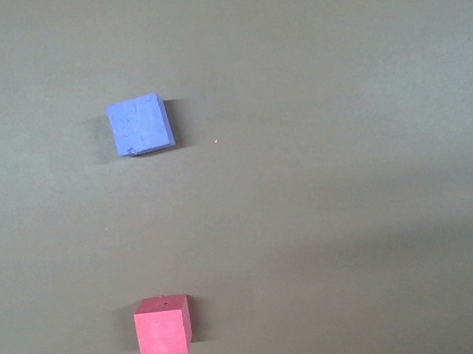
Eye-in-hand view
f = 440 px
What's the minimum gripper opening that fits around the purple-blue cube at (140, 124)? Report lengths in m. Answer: Approximately 0.065m.
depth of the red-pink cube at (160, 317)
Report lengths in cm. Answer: Approximately 54.2cm.
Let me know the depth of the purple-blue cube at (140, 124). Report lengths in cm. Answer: Approximately 50.5cm.
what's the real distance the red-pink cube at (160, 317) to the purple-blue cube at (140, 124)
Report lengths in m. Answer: Approximately 0.232m.
